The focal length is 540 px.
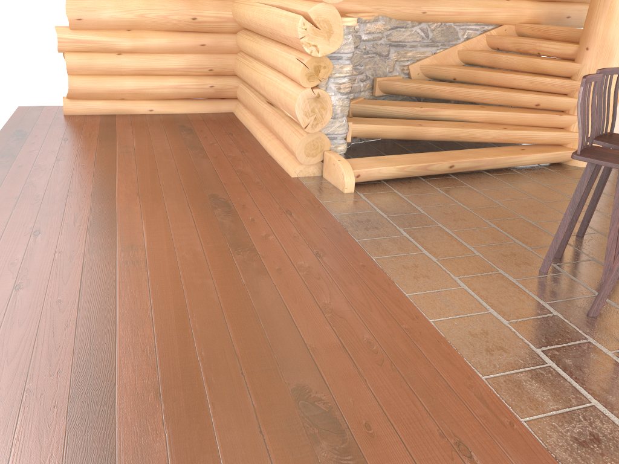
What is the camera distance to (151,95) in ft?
24.8

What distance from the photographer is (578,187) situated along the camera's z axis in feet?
11.4

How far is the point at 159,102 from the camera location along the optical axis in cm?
766

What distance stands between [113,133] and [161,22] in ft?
5.73

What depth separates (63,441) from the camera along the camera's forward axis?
219 centimetres

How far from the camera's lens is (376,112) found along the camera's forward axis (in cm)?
610

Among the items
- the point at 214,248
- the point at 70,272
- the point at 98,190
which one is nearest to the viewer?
the point at 70,272

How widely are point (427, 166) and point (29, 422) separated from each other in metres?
4.15

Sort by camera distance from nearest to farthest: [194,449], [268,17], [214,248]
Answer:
1. [194,449]
2. [214,248]
3. [268,17]

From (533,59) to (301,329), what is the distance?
4.88 m

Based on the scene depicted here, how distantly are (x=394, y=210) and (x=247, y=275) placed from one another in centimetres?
170

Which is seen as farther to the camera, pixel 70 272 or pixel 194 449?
pixel 70 272

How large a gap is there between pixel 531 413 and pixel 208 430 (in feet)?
4.80

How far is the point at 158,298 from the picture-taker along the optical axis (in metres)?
3.21

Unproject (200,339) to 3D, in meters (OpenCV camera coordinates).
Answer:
(-0.58, 0.58, 2.86)

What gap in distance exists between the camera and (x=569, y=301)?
3410 millimetres

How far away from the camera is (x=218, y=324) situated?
118 inches

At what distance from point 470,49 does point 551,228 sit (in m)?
3.25

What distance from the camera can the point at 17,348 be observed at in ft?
8.93

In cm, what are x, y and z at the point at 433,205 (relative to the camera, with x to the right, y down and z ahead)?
(112, -24, 485)

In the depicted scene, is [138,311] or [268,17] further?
[268,17]

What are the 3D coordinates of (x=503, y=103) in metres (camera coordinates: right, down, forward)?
(2.27, -1.50, 6.27)

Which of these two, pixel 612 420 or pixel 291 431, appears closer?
pixel 291 431
